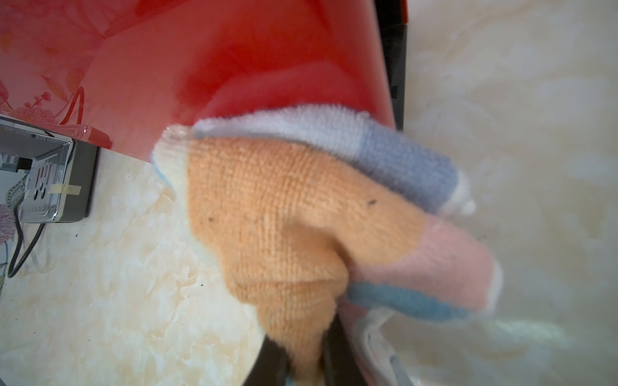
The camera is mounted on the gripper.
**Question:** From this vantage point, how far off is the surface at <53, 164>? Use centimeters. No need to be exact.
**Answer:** 32 cm

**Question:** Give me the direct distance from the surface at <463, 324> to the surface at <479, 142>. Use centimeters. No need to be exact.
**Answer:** 9 cm

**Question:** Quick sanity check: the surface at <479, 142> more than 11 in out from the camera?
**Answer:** No

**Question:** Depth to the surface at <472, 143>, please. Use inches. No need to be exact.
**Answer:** 5 in

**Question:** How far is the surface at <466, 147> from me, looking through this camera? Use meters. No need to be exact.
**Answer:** 0.12 m

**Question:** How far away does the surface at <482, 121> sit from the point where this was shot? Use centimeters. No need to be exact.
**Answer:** 11 cm

